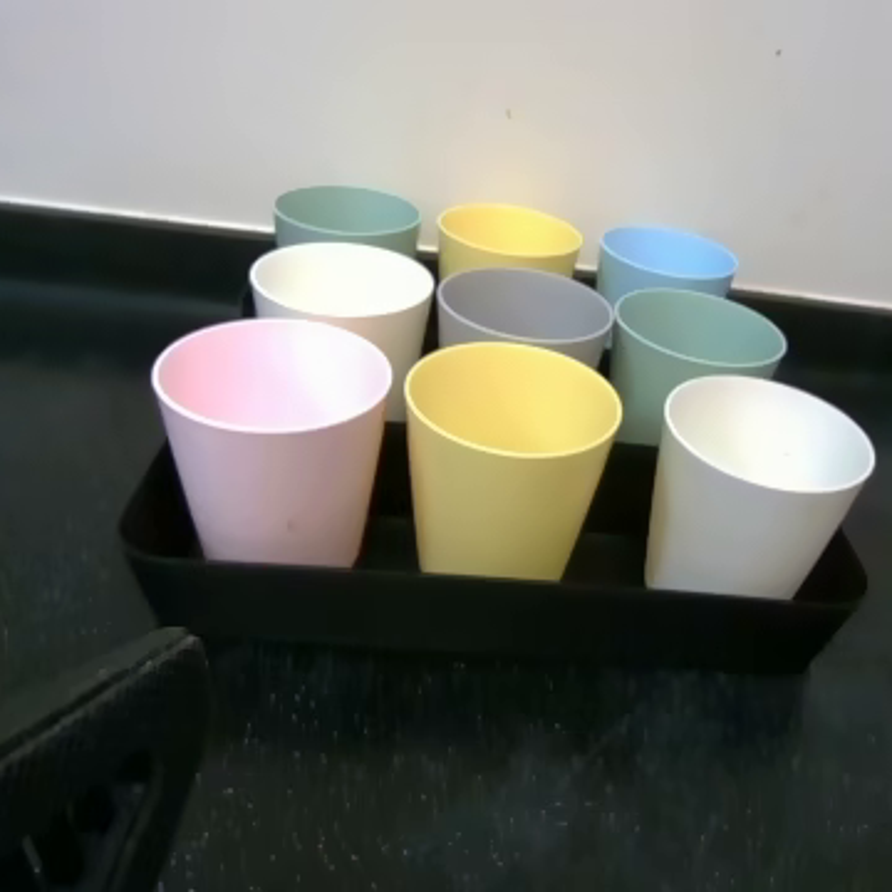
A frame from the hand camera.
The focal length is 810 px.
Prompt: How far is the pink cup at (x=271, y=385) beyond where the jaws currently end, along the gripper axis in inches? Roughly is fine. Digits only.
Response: 8

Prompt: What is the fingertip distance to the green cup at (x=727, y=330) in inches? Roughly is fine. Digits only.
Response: 12

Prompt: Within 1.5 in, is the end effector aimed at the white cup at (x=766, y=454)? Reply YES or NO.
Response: NO.

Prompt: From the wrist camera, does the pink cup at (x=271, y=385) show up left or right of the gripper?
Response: left

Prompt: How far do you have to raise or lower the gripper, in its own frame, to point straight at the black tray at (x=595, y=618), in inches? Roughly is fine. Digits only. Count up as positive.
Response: -4

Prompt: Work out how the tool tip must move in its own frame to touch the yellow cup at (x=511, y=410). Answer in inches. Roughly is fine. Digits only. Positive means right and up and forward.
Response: [-1, -2, 8]

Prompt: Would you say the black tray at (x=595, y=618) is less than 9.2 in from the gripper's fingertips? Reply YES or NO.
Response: YES.

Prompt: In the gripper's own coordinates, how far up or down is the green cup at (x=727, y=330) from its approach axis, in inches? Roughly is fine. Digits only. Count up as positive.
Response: -2

